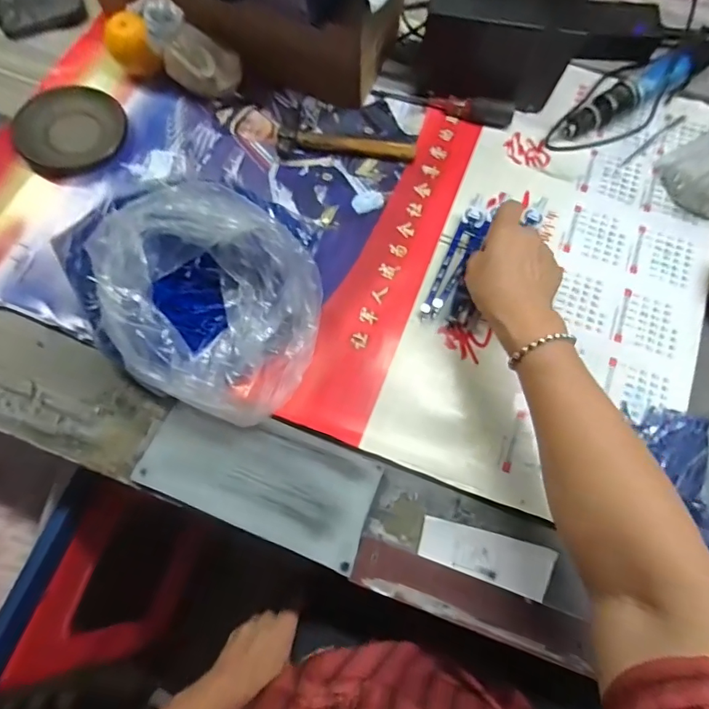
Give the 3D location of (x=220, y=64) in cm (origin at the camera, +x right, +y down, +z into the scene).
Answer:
(-15.0, -32.6, 52.7)

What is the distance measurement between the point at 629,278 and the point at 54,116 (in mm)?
660

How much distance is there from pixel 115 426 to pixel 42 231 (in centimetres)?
23.7

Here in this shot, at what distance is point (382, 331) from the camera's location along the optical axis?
0.458 m

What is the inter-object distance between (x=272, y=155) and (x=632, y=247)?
0.410 m

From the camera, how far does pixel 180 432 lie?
0.416 m

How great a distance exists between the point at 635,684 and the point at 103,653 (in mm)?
705

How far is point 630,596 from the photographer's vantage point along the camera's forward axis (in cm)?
27.2

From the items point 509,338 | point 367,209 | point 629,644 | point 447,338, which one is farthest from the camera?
point 367,209

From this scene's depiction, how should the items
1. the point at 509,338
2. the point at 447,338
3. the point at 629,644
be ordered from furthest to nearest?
the point at 447,338, the point at 509,338, the point at 629,644

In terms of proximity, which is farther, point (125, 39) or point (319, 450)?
point (125, 39)

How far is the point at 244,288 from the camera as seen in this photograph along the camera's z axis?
1.448 feet

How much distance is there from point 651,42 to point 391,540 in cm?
67.5

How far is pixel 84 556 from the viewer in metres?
0.605

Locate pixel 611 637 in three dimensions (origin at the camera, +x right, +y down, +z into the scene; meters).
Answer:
(0.152, 0.167, 0.267)

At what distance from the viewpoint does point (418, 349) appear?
0.452 meters

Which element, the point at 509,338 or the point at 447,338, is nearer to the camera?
the point at 509,338

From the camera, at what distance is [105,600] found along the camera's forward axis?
0.769 meters

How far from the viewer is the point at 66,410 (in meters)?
0.434

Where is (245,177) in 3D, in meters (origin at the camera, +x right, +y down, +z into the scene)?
(-0.120, -0.197, 0.521)

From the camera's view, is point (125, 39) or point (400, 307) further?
point (125, 39)

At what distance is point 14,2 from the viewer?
24.07 inches

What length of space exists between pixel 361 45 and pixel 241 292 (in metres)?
0.287
